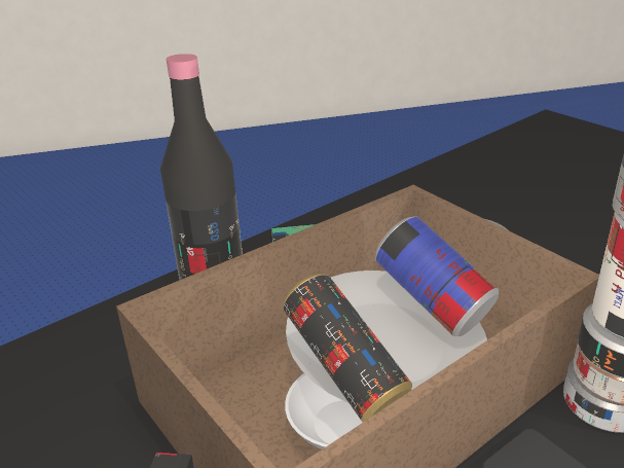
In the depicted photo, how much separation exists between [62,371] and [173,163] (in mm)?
254

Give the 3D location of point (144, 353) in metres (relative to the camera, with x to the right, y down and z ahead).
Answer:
(-0.146, 0.104, 0.567)

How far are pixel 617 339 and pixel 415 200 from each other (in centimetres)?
30.0

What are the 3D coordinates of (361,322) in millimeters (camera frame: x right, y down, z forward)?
(44, 78, 558)

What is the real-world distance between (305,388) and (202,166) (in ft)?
0.813

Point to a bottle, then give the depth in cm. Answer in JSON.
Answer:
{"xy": [197, 178], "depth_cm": 66.2}

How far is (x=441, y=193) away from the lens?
40.00 inches

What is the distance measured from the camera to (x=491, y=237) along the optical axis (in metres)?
0.688

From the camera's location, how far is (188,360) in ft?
2.156

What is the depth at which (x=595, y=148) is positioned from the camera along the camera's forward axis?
3.777 feet

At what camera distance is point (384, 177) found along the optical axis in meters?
2.502

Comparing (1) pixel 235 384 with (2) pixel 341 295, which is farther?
(1) pixel 235 384

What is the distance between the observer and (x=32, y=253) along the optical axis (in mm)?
2106

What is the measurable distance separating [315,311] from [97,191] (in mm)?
2092

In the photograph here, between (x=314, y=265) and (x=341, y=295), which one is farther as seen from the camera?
(x=314, y=265)

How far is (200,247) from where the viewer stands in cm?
70.3

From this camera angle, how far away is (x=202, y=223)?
2.257 feet

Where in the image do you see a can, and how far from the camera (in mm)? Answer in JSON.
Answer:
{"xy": [345, 346], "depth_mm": 538}
